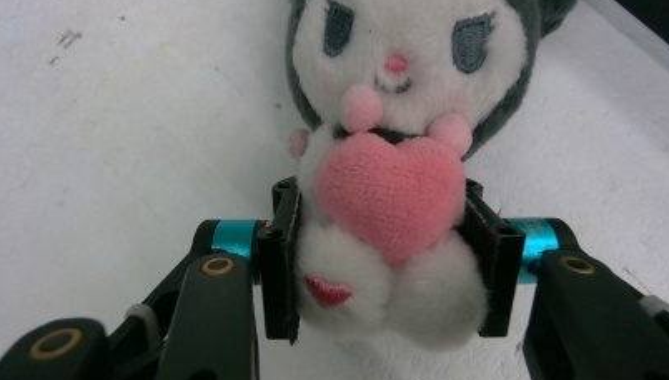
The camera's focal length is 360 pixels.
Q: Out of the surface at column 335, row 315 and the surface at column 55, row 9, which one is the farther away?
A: surface at column 55, row 9
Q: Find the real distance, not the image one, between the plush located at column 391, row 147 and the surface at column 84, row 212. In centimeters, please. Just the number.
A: 11.4
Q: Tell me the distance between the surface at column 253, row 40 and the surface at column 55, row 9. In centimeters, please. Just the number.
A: 7.7
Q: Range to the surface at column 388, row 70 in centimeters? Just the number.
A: 7.4
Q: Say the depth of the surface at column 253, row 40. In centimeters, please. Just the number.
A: 13.0
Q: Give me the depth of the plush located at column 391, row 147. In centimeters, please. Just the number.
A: 7.2
